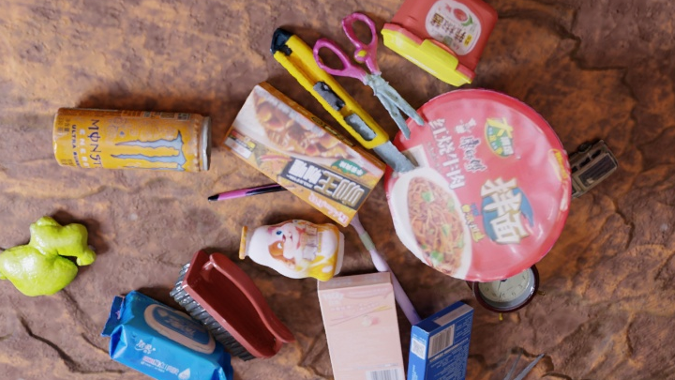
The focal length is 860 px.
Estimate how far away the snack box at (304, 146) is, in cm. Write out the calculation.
Edges: (238, 111), (366, 198)
Actual size parallel to the image plane: about 15.7 cm
Size in the image = sqrt((366 - 238)^2 + (198 - 111)^2) = 155 px
Distance from the camera = focal length * actual size / size in the image = 860 * 15.7 / 155 = 87.1 cm
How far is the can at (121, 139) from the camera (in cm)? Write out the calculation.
Edges: (52, 137), (209, 143)
Actual size parallel to the image plane: about 15.5 cm
Size in the image = sqrt((209 - 52)^2 + (143 - 137)^2) = 157 px
Distance from the camera = focal length * actual size / size in the image = 860 * 15.5 / 157 = 84.9 cm
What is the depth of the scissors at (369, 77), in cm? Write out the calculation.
Edges: (341, 21), (425, 123)
Actual size parallel to the image plane: about 12.8 cm
Size in the image = sqrt((425 - 341)^2 + (123 - 21)^2) = 132 px
Distance from the camera = focal length * actual size / size in the image = 860 * 12.8 / 132 = 83.4 cm
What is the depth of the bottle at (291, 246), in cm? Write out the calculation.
Edges: (240, 244), (343, 252)
Actual size parallel to the image plane: about 11.1 cm
Size in the image = sqrt((343 - 240)^2 + (252 - 244)^2) = 103 px
Distance from the camera = focal length * actual size / size in the image = 860 * 11.1 / 103 = 92.7 cm
